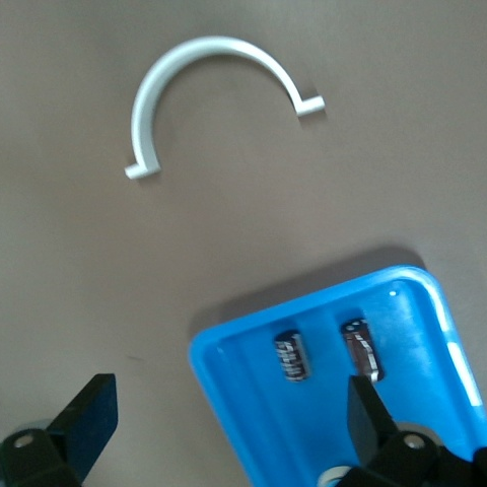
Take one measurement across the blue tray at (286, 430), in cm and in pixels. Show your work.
True span ≈ 26.1 cm
Opposite edges: (226, 432), (462, 351)
Span in the image = √((462 - 226)² + (432 - 351)²) = 250 px
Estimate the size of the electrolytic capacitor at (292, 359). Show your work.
True span ≈ 5.2 cm
Opposite edges: (285, 332), (299, 381)
Span in the image = √((299 - 285)² + (381 - 332)²) = 51 px
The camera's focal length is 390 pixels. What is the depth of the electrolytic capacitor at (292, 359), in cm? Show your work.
Distance = focal length · true span / span in the image = 390 · 5.2 / 51 = 39.8 cm
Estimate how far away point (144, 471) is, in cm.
51.6
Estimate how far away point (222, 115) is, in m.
0.380
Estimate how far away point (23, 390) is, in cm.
51.5
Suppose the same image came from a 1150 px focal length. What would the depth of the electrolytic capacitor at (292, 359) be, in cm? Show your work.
Distance = focal length · true span / span in the image = 1150 · 5.2 / 51 = 117.3 cm
